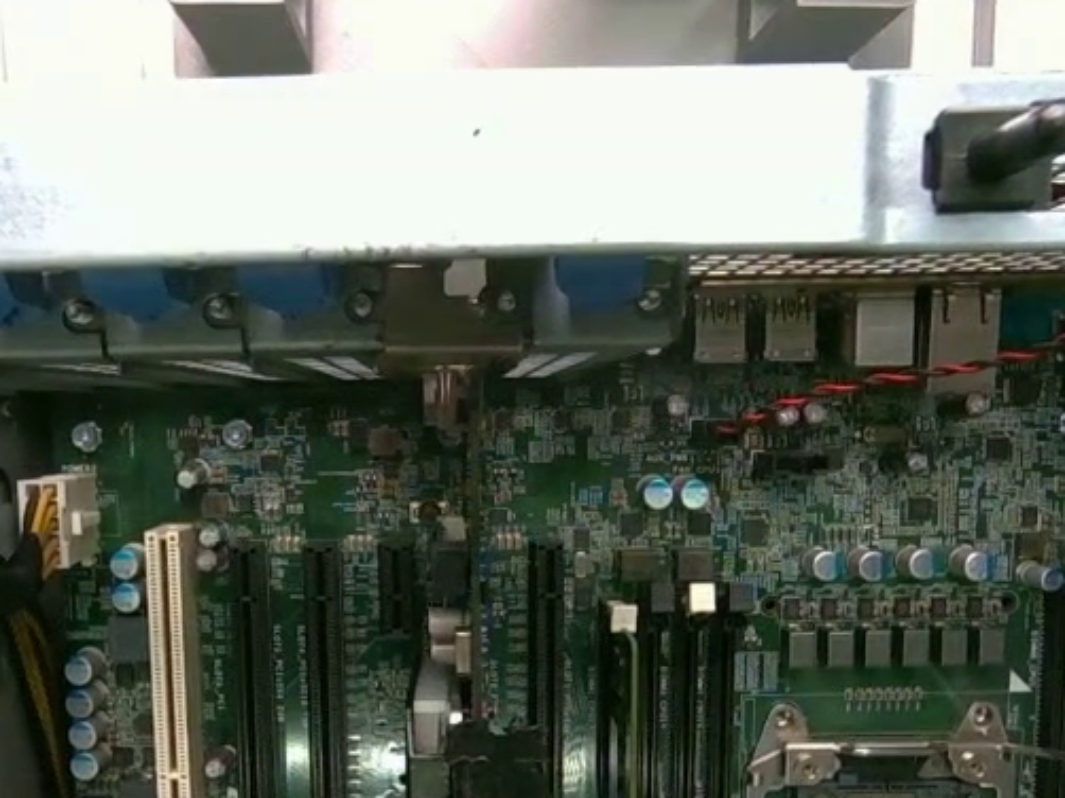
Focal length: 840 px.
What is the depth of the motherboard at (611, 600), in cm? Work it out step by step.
Physical span ~ 27.3 cm
Edge pixels: (71, 576), (1048, 620)
Apparent span = sqrt((1048 - 71)**2 + (620 - 576)**2) = 978 px
Depth = focal length * physical span / apparent span = 840 * 27.3 / 978 = 23.4 cm
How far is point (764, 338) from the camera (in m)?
0.21
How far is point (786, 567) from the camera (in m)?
0.23
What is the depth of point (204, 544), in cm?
22.6
